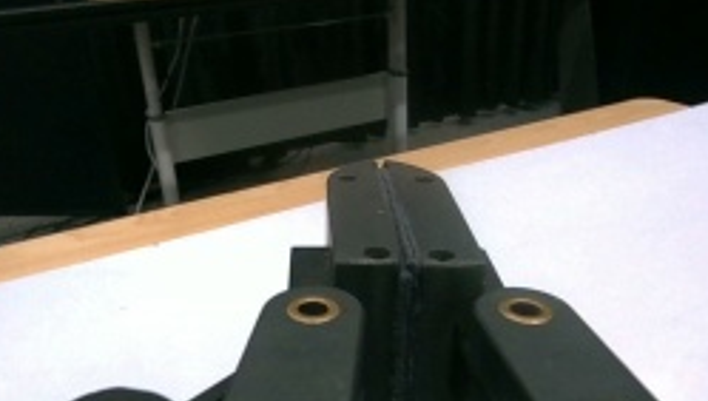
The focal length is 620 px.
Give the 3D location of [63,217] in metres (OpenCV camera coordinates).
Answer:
(-0.932, 0.056, 1.950)

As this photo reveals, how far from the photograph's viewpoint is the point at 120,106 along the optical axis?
73.39 inches

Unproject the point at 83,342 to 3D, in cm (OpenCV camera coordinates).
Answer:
(-14.3, 7.5, 31.8)

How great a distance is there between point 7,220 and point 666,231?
202.5 cm

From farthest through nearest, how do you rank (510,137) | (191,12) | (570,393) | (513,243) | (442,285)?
1. (191,12)
2. (510,137)
3. (513,243)
4. (442,285)
5. (570,393)

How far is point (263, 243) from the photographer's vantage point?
415 mm

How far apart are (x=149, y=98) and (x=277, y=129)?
1.402 feet

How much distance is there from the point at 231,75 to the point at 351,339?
218.4 centimetres

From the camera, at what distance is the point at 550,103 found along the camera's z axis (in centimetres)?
279.1

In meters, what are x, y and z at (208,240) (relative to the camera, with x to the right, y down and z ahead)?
(-0.100, 0.028, 0.421)

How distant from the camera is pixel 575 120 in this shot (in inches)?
26.14

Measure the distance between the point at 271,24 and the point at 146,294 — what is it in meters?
1.921

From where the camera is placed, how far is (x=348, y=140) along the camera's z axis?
8.191 feet

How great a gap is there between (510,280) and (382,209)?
271 millimetres

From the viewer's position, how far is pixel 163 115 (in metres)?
1.766

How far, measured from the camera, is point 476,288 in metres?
0.087

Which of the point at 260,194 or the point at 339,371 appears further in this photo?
the point at 260,194

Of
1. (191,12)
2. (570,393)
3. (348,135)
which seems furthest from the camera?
(348,135)

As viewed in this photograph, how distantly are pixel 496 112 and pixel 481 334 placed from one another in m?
2.747

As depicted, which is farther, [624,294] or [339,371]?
[624,294]

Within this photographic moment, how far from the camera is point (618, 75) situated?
146.8 centimetres

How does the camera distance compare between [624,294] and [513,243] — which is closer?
[624,294]

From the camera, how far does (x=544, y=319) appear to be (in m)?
0.076
